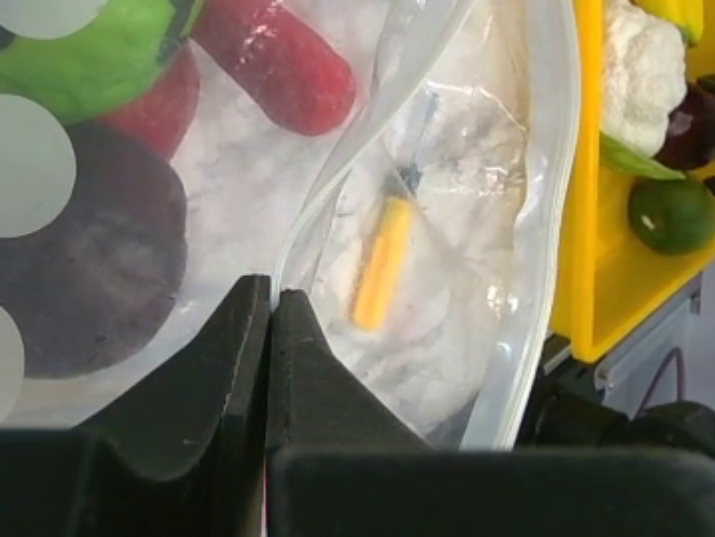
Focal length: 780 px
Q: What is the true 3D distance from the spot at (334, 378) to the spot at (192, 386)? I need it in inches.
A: 0.7 inches
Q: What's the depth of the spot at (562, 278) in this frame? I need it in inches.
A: 23.0 inches
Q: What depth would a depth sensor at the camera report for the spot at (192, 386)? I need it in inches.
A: 3.6 inches
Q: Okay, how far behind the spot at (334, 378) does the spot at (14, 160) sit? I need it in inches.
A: 2.4 inches
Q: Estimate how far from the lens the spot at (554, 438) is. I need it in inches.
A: 25.1 inches
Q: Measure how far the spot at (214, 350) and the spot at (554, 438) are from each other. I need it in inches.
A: 22.5 inches
